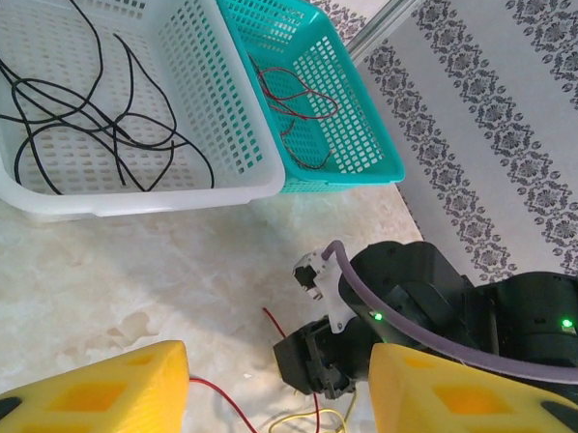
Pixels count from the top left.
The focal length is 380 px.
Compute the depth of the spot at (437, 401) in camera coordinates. approx. 6.5 cm
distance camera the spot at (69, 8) approx. 44.1 cm
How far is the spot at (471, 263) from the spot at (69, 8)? approx. 78.1 cm
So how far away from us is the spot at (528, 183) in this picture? approx. 68.6 cm
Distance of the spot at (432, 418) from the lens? approx. 6.1 cm
